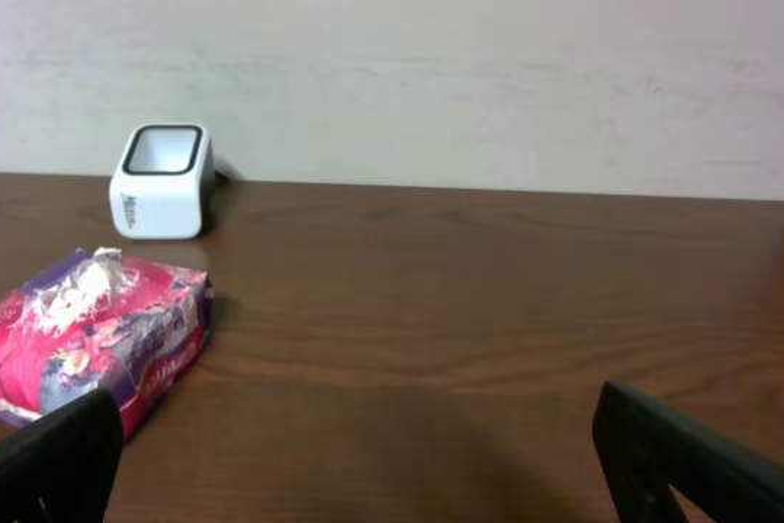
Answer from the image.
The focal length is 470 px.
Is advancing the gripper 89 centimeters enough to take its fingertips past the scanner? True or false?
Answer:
true
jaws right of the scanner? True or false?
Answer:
true
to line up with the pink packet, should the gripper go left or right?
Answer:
left
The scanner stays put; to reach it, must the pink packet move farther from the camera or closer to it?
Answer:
farther
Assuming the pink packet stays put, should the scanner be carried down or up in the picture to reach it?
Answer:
down
